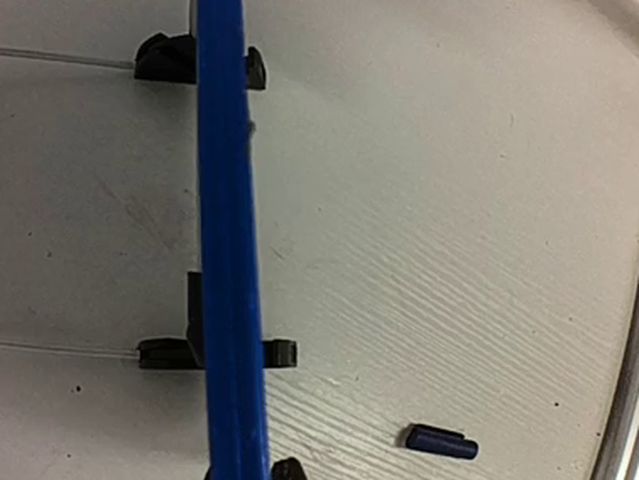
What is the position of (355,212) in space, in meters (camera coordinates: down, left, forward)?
(-0.015, -0.020, 0.320)

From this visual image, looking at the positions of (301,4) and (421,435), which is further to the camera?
(301,4)

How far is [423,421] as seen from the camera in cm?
29.8

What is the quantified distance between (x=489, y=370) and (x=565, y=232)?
0.391ft

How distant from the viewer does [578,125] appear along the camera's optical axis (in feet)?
1.364

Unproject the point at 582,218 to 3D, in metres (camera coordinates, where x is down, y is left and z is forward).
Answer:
(-0.012, -0.189, 0.385)

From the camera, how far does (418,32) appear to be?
0.382 metres

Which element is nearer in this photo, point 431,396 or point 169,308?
point 169,308

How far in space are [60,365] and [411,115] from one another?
25.1cm

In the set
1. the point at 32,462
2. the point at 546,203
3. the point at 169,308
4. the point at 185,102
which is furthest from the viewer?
the point at 546,203

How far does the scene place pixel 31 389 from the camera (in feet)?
0.769

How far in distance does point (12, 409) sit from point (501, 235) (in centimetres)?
29.2

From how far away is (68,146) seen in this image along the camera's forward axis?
0.272 metres

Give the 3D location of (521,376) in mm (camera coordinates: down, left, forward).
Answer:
(83, -122, 329)

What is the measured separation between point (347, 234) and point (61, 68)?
182 mm

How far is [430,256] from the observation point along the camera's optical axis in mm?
329

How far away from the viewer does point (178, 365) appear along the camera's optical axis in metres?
0.254

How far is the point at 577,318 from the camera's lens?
35.7 cm

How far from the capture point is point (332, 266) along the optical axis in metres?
0.305

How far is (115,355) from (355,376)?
12.0 cm

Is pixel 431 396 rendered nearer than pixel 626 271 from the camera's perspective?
Yes

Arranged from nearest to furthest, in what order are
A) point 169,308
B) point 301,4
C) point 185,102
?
point 169,308
point 185,102
point 301,4

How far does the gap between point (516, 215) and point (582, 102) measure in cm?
14.2
